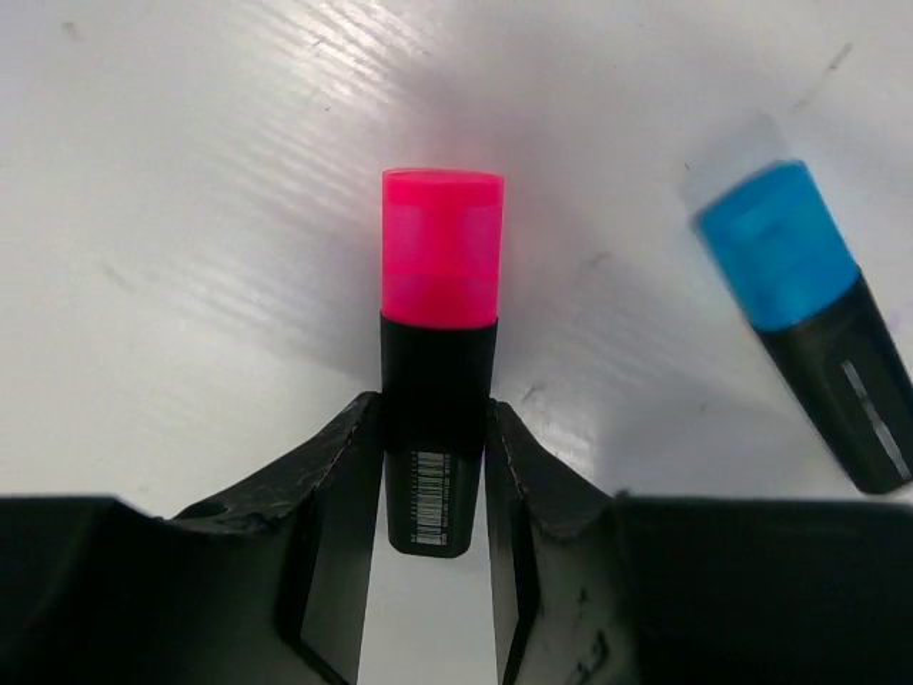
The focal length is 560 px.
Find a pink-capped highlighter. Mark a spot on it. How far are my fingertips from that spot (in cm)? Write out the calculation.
Where the fingertips would meet: pixel (433, 410), depth ≈ 14.9 cm
Pink-capped highlighter: pixel (442, 214), depth ≈ 11.6 cm
Forward = object depth − fingertip depth = 11.6 − 14.9 = -3.3 cm
Right of the fingertips ≈ 0.3 cm
Down from the fingertips ≈ -4.4 cm
Total distance = √(forward² + right² + down²) = √((-3.3)² + 0.3² + (-4.4)²) = 5.5 cm
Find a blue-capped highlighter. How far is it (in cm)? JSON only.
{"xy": [791, 270], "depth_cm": 13.0}
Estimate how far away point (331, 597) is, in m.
0.080
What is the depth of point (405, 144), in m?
0.134
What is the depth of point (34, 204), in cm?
14.0
